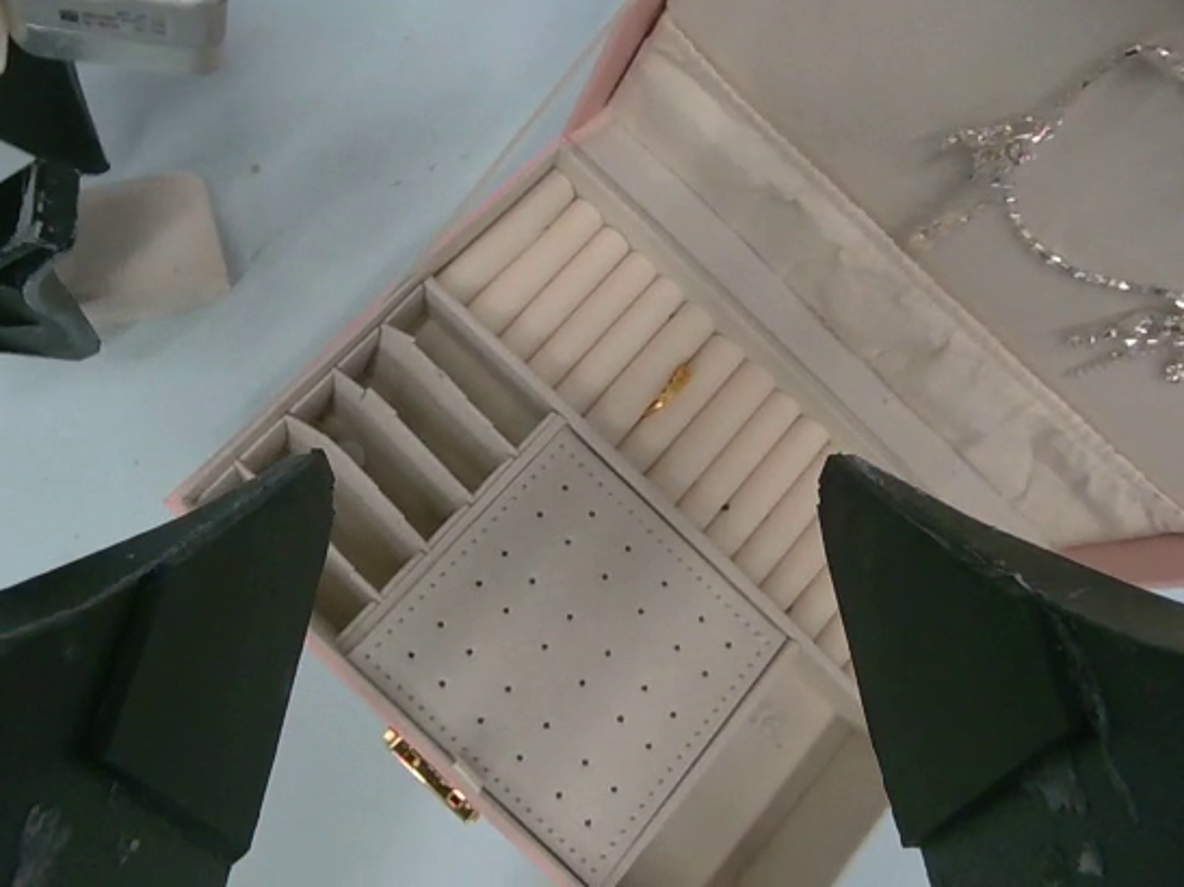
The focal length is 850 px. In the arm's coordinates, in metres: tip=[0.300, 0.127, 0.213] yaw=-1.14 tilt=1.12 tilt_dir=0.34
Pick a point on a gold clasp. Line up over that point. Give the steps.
Gold clasp: pixel (401, 747)
Spot straight below the gripper: (509, 513)
Error right in the image ≈ -0.030 m
Error up in the image ≈ -0.071 m
Image right, in the arm's axes = (cos(yaw), sin(yaw)) = (cos(-1.14), sin(-1.14)) = (0.418, -0.909)
Image up, in the arm's axes = (-sin(yaw), cos(yaw)) = (0.909, 0.418)
Move = error right * image right + error up * image up = -0.030 * (0.418, -0.909) + (-0.071) * (0.909, 0.418) = (-0.077, -0.002) m
New position = tip + move = (0.300, 0.127) + (-0.077, -0.002) = (0.223, 0.125) m
Distance to move = sqrt((-0.077)^2 + (-0.002)^2) = 0.077 m
Lined up to begin with (within 0.02 m)? 0.077 >= 0.02, so no
